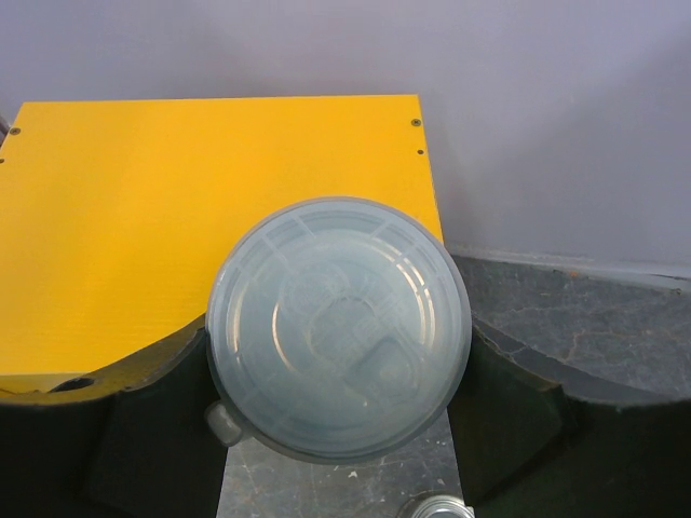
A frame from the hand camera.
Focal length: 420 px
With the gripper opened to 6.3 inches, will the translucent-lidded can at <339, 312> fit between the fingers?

Yes

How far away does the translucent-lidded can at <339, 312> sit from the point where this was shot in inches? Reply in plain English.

In camera coordinates, the translucent-lidded can at <339, 312> has a depth of 4.0 inches.

